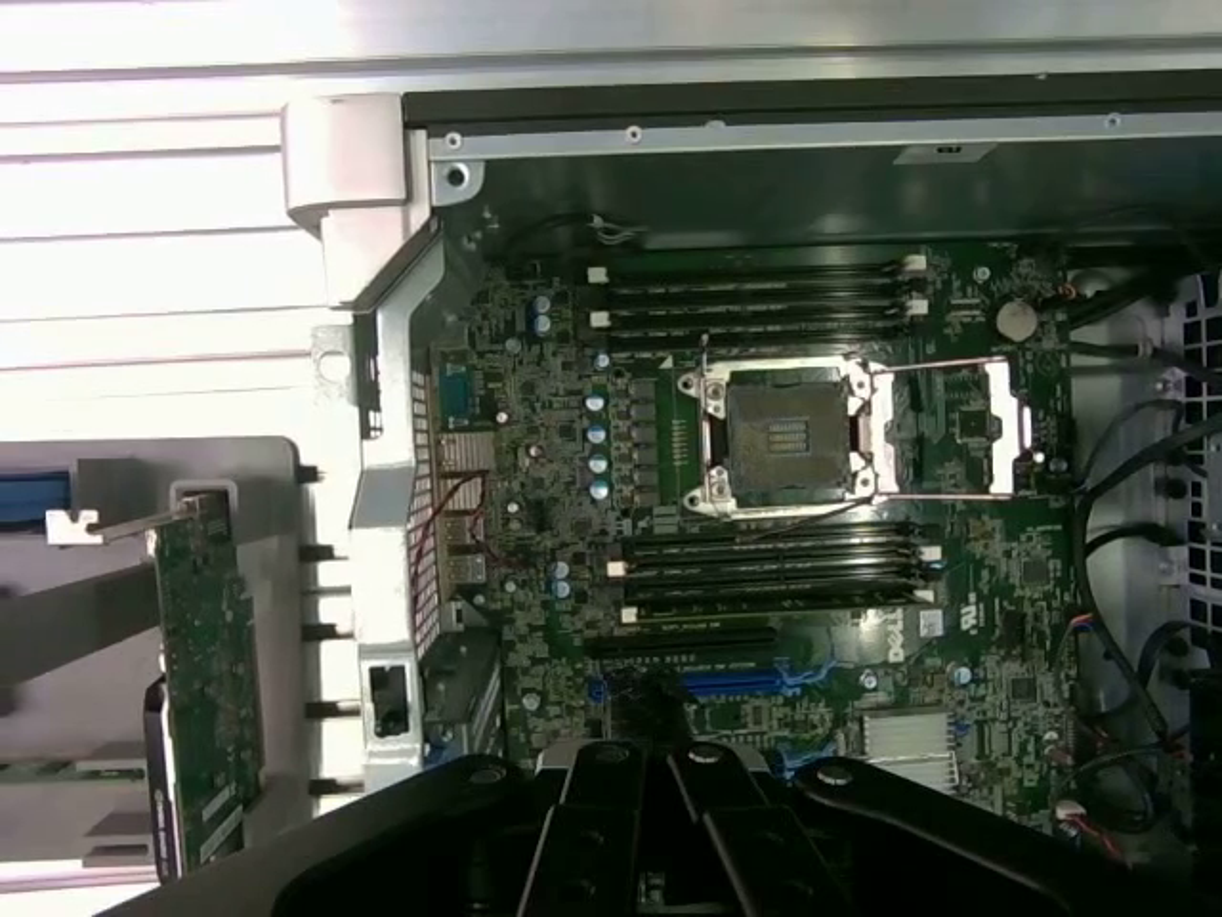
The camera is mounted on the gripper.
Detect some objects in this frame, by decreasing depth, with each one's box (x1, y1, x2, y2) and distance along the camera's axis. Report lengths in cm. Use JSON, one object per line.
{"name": "black cable", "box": [1085, 522, 1184, 556], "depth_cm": 38.2}
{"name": "black cable", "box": [1069, 340, 1222, 392], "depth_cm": 37.8}
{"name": "black cable", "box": [1041, 264, 1205, 331], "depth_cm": 37.5}
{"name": "black cable", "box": [1062, 747, 1163, 835], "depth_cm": 36.8}
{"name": "silver heatsink", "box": [863, 711, 959, 793], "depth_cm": 36.4}
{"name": "black cable", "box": [1058, 204, 1216, 273], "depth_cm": 36.0}
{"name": "green motherboard", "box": [430, 243, 1075, 829], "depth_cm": 36.0}
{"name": "black cable", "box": [498, 212, 638, 260], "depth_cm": 31.7}
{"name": "green expansion card", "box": [147, 495, 262, 879], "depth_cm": 31.5}

